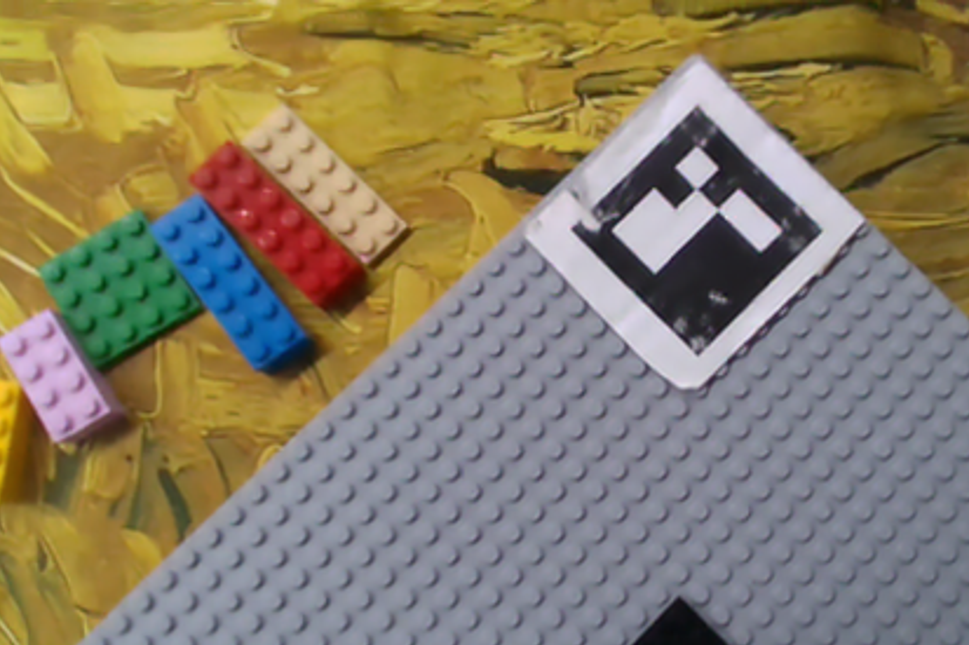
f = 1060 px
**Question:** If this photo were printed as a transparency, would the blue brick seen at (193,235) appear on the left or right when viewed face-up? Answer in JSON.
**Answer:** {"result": "left"}

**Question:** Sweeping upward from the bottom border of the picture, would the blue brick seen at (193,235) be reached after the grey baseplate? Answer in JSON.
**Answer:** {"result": "yes"}

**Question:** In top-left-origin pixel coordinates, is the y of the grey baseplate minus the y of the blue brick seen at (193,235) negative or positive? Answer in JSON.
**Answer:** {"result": "positive"}

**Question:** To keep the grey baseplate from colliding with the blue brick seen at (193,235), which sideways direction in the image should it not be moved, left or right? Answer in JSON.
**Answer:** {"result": "left"}

